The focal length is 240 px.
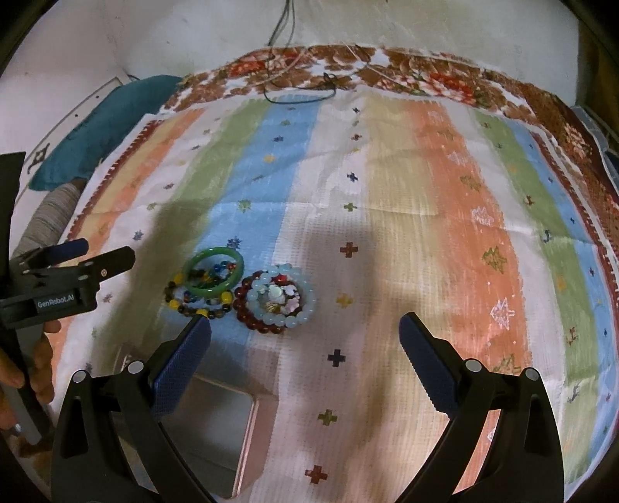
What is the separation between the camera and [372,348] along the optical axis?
0.658ft

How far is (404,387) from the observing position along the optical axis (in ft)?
0.58

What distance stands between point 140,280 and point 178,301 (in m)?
0.08

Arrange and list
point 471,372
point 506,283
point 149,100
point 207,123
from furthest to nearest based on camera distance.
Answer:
point 149,100
point 207,123
point 506,283
point 471,372

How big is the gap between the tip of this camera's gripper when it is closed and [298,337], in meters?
0.10

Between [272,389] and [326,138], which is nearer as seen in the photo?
[272,389]

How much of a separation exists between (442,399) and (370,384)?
0.440 feet

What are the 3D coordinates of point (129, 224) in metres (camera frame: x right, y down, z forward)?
(-0.317, -0.051, 0.333)

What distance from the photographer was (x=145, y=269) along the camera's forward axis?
0.28 m

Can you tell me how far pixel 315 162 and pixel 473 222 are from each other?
242 mm

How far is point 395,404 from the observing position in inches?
6.61

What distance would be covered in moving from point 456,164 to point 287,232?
30.0cm

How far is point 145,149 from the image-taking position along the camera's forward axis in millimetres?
491

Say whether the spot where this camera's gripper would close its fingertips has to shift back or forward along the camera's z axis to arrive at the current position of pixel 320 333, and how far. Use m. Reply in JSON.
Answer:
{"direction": "forward", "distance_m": 0.085}

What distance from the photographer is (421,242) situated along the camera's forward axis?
25.2 cm

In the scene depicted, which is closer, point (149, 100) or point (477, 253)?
point (477, 253)

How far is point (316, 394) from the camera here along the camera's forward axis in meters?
0.18

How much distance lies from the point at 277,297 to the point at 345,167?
21.0 centimetres

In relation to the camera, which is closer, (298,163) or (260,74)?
(298,163)

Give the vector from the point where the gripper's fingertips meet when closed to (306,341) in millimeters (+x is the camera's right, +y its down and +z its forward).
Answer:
(-3, 46, 83)

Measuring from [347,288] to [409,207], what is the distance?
0.14 metres

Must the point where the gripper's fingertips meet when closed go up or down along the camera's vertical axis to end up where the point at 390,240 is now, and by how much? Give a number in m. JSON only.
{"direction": "up", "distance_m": 0.050}

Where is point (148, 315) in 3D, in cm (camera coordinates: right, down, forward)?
(-19.9, 7.7, 24.0)

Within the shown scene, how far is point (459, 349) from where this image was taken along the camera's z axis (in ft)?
0.61

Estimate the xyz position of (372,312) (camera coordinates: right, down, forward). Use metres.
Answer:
(0.061, 0.057, 0.218)

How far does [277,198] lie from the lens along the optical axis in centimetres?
31.3

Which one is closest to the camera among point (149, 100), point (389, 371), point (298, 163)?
point (389, 371)
